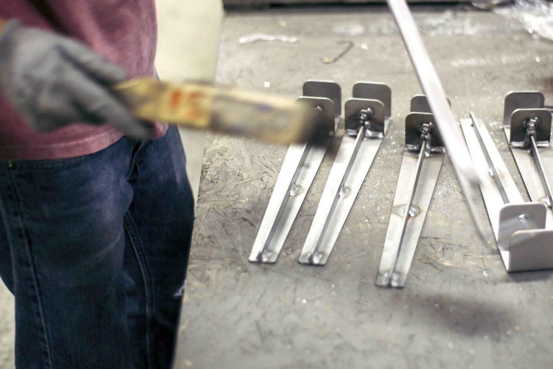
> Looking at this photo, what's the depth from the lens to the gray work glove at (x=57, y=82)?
The camera is 96.7 cm from the gray work glove at (x=57, y=82).
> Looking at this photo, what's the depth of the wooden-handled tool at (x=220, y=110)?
The camera is 98.1 cm from the wooden-handled tool at (x=220, y=110).
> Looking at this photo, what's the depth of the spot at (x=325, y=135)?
The camera is 142.3 cm from the spot at (x=325, y=135).
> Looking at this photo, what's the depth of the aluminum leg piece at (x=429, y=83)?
The camera is 121.3 cm from the aluminum leg piece at (x=429, y=83).
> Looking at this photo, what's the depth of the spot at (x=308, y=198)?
The camera is 131.0 cm from the spot at (x=308, y=198).
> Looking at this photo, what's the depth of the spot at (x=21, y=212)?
The camera is 111.2 cm from the spot at (x=21, y=212).
